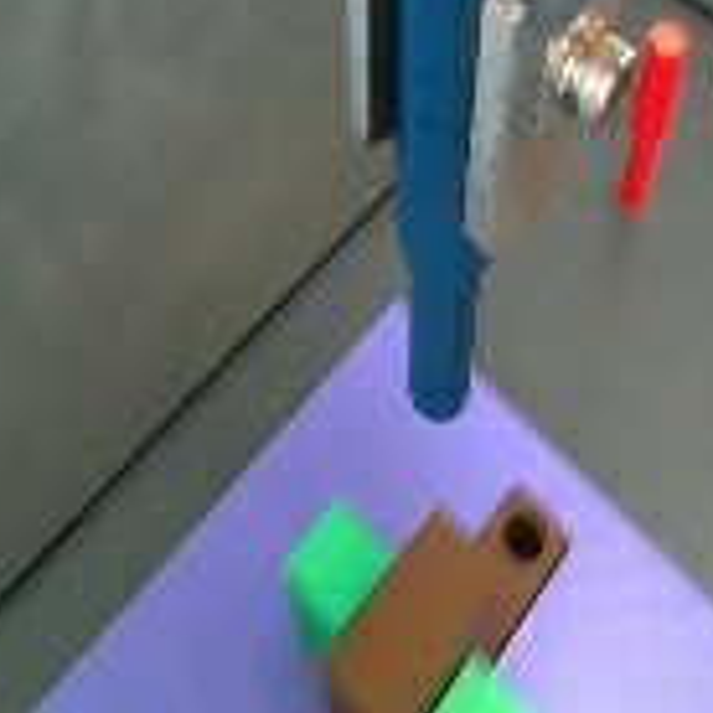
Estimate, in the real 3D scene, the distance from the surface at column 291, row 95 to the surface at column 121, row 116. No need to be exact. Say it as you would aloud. ten centimetres
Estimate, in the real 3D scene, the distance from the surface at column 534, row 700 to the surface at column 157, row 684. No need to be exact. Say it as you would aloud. sixteen centimetres
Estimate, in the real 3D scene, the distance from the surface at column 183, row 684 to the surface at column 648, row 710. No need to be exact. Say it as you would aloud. nineteen centimetres
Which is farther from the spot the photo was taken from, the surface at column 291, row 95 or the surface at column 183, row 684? the surface at column 291, row 95
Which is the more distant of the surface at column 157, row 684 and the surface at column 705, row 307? the surface at column 705, row 307
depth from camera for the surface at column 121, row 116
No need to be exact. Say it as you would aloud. forty-four centimetres
